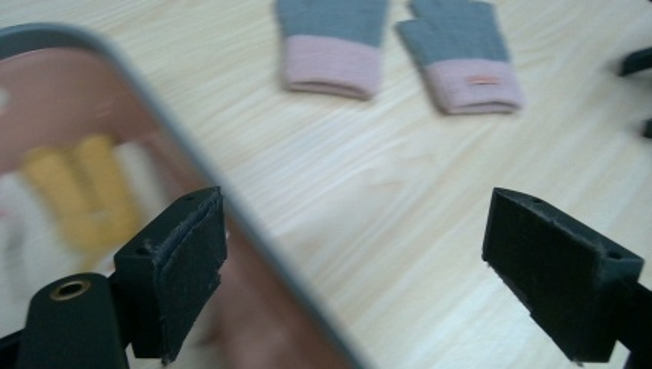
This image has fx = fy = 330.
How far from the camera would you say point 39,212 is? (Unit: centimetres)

~17.7 centimetres

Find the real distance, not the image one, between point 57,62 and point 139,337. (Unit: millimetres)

~176 millimetres

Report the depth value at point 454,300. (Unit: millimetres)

~218 millimetres

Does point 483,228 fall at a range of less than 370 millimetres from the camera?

Yes

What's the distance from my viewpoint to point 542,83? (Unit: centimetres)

~32.5 centimetres

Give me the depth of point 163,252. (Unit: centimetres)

~6.3 centimetres

